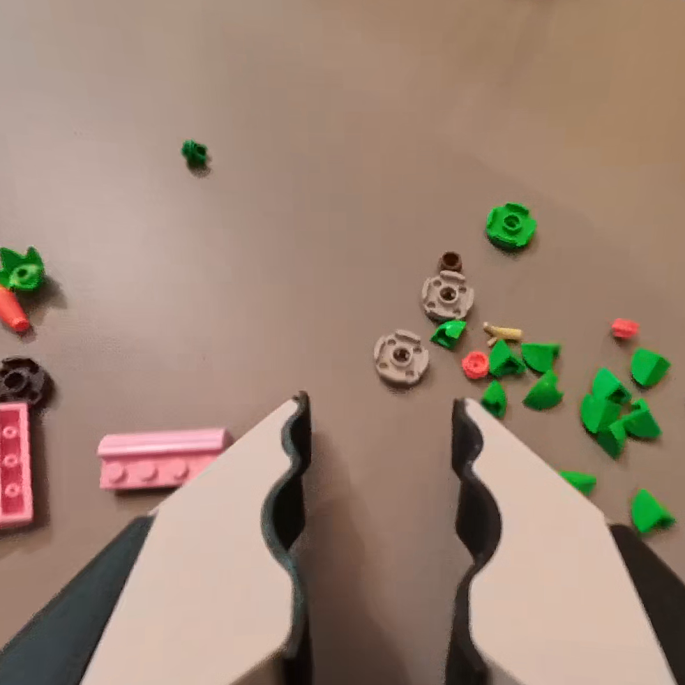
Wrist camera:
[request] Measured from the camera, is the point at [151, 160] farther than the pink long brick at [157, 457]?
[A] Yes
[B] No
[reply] A
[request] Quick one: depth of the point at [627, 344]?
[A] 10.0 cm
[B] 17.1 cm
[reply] B
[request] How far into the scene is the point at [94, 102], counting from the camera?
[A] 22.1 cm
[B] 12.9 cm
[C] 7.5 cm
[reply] A
